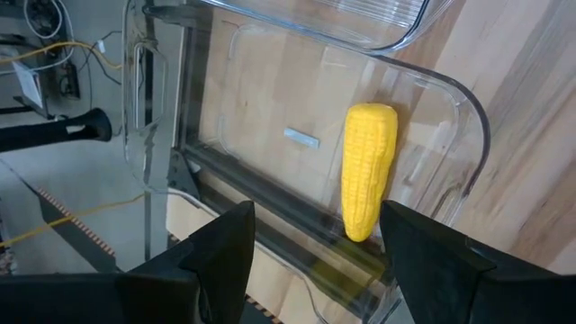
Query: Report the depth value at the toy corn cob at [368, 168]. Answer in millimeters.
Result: 233 millimeters
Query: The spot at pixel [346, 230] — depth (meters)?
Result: 0.262 meters
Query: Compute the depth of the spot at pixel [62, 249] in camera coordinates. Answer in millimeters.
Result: 3204 millimeters
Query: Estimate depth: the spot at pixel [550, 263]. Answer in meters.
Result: 0.211 meters
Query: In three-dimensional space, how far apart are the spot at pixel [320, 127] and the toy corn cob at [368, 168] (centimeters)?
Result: 6.8 centimeters
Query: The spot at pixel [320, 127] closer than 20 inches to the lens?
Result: yep
